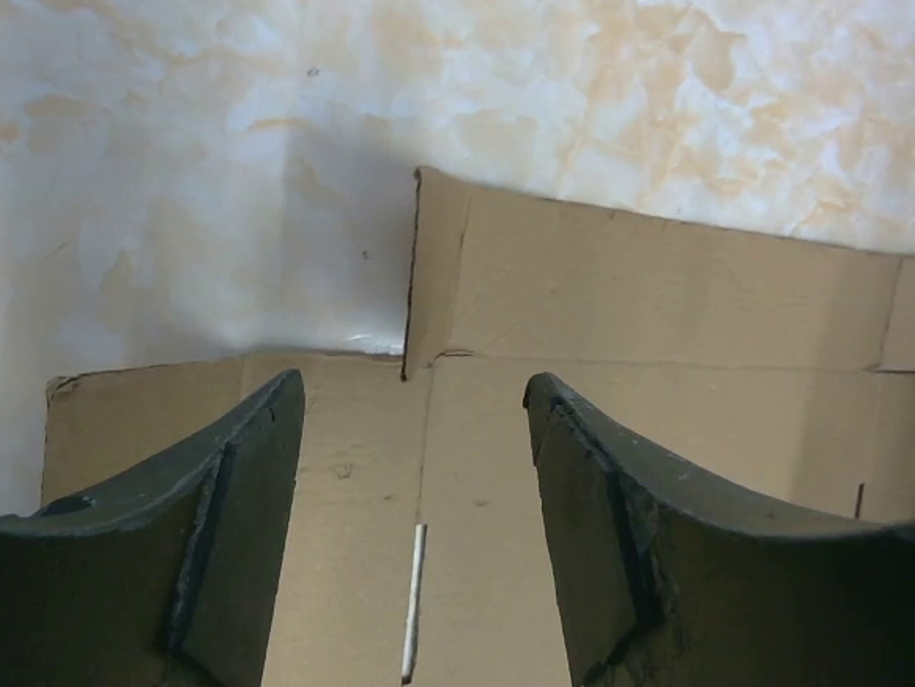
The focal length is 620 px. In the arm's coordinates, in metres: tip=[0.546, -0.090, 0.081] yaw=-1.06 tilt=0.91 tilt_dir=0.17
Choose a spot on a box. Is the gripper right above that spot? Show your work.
Box: at (745, 349)
Where the gripper would land: (355, 363)
Offset right in the picture ≈ 0.185 m
Offset up in the picture ≈ -0.004 m
Picture right, in the arm's axes = (cos(yaw), sin(yaw)) = (cos(-1.06), sin(-1.06)) = (0.489, -0.872)
Picture up, in the arm's axes = (-sin(yaw), cos(yaw)) = (0.872, 0.489)
Move = offset right × picture right + offset up × picture up = 0.185 × (0.489, -0.872) + (-0.004) × (0.872, 0.489) = (0.087, -0.163) m
Goal = tip + move = (0.546, -0.090) + (0.087, -0.163) = (0.633, -0.253) m
Distance to move = √(0.087² + (-0.163)²) = 0.185 m
Lined up (within 0.02 m)? 0.185 ≥ 0.02, so no
